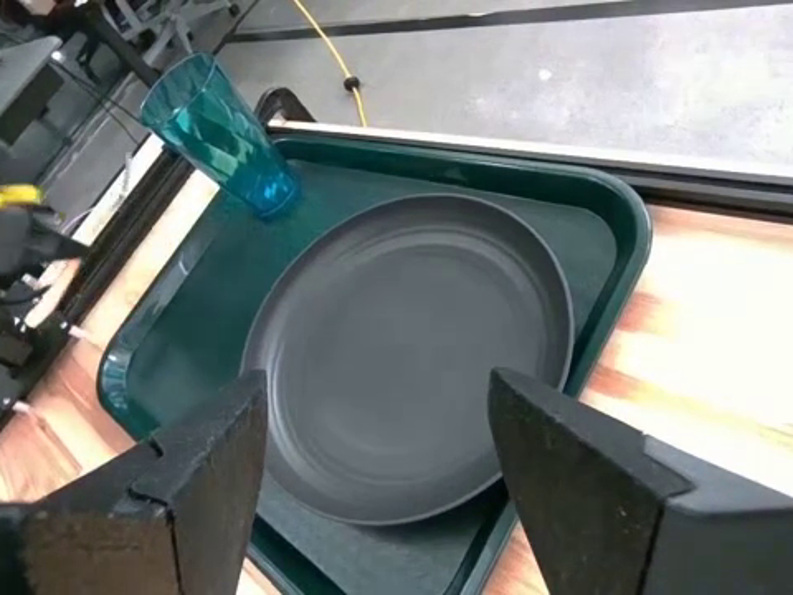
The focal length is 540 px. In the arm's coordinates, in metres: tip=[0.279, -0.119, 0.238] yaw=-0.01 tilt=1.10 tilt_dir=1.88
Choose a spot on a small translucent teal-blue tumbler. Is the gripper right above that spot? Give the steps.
Small translucent teal-blue tumbler: at (197, 113)
Spot straight below the gripper: (601, 582)
Error right in the image ≈ -0.208 m
Error up in the image ≈ 0.365 m
Image right, in the arm's axes = (cos(yaw), sin(yaw)) = (cos(-0.01), sin(-0.01)) = (1.000, -0.010)
Image up, in the arm's axes = (-sin(yaw), cos(yaw)) = (0.010, 1.000)
Move = error right × image right + error up × image up = -0.208 × (1.000, -0.010) + 0.365 × (0.010, 1.000) = (-0.204, 0.367) m
Goal = tip + move = (0.279, -0.119) + (-0.204, 0.367) = (0.075, 0.248) m
Length of the move = √((-0.204)² + 0.367²) = 0.420 m
Lined up (within 0.02 m)? 0.420 ≥ 0.02, so no
